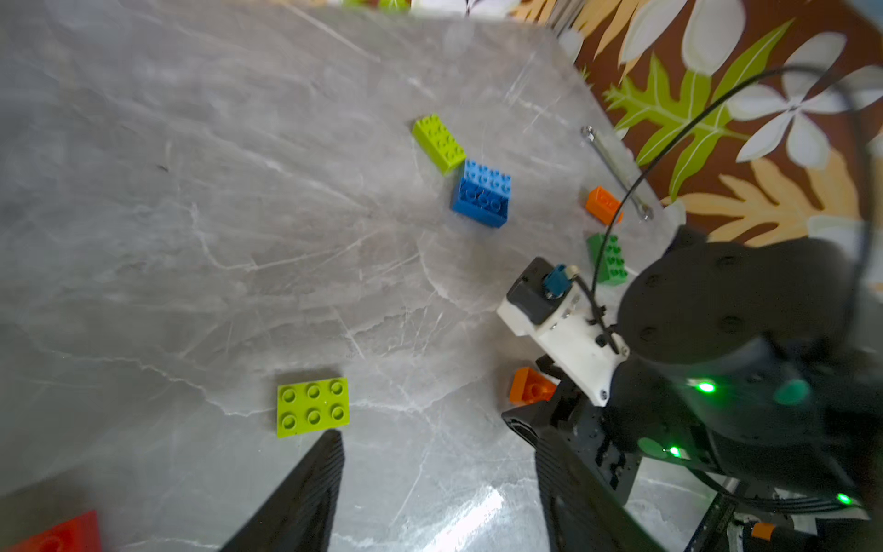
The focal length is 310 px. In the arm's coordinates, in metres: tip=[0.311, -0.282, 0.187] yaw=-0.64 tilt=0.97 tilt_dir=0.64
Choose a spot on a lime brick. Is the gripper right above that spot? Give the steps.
Lime brick: at (314, 403)
Where the gripper would land: (354, 436)
Error right in the picture ≈ -0.034 m
Error up in the picture ≈ 0.021 m
Picture right, in the arm's axes = (cos(yaw), sin(yaw)) = (cos(-0.64), sin(-0.64)) = (0.802, -0.597)
Picture up, in the arm's axes = (-sin(yaw), cos(yaw)) = (0.597, 0.802)
Move = error right × picture right + error up × picture up = -0.034 × (0.802, -0.597) + 0.021 × (0.597, 0.802) = (-0.015, 0.037) m
Target = tip + move = (0.311, -0.282) + (-0.015, 0.037) = (0.296, -0.245) m
Distance to move = √((-0.015)² + 0.037²) = 0.040 m
Lined up (within 0.02 m)? 0.040 ≥ 0.02, so no
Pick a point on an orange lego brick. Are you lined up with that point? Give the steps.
Orange lego brick: at (602, 204)
Where the gripper would land: (354, 436)
Error right in the picture ≈ 0.311 m
Error up in the picture ≈ 0.273 m
Picture right, in the arm's axes = (cos(yaw), sin(yaw)) = (cos(-0.64), sin(-0.64)) = (0.802, -0.597)
Picture up, in the arm's axes = (-sin(yaw), cos(yaw)) = (0.597, 0.802)
Move = error right × picture right + error up × picture up = 0.311 × (0.802, -0.597) + 0.273 × (0.597, 0.802) = (0.412, 0.033) m
Target = tip + move = (0.311, -0.282) + (0.412, 0.033) = (0.723, -0.249) m
Distance to move = √(0.412² + 0.033²) = 0.413 m
Lined up (within 0.02 m)? 0.413 ≥ 0.02, so no
